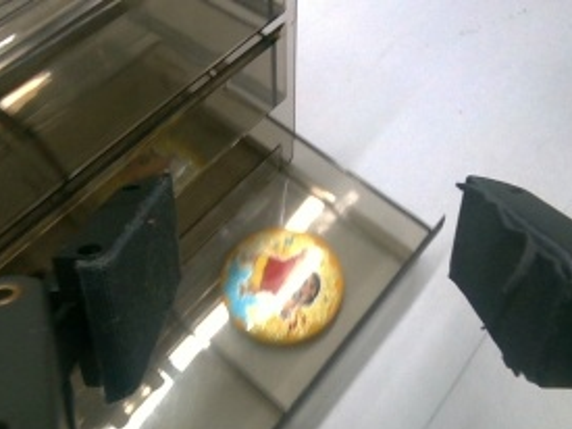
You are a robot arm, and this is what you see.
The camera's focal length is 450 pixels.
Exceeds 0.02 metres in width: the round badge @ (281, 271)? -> Yep.
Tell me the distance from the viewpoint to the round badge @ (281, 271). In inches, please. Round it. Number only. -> 6
